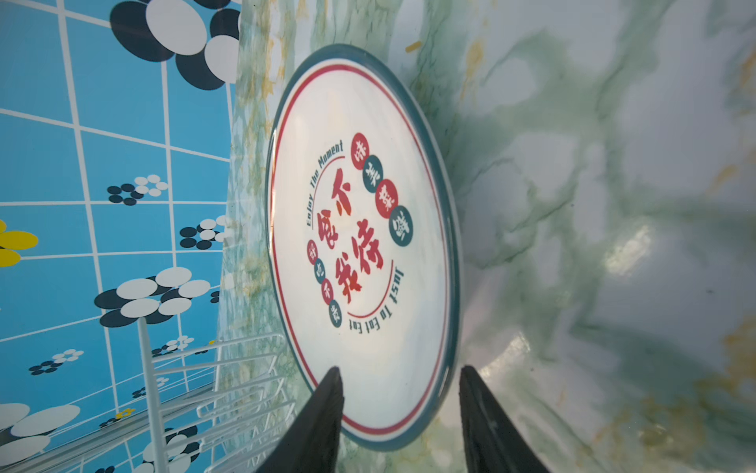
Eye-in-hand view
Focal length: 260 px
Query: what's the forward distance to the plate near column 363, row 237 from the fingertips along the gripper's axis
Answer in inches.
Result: 2.9
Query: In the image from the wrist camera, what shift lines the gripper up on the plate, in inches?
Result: left by 0.7, then up by 0.6
